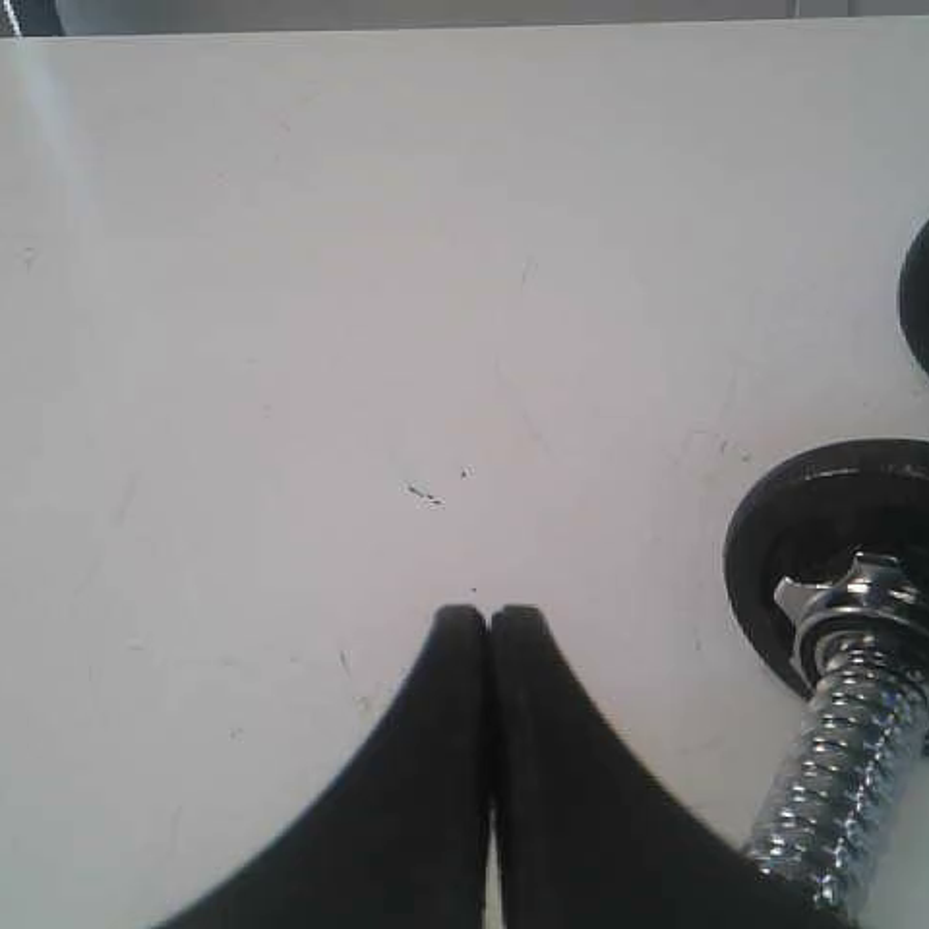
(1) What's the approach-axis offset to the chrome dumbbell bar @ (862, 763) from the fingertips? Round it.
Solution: 0.05 m.
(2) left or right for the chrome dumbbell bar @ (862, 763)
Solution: Right.
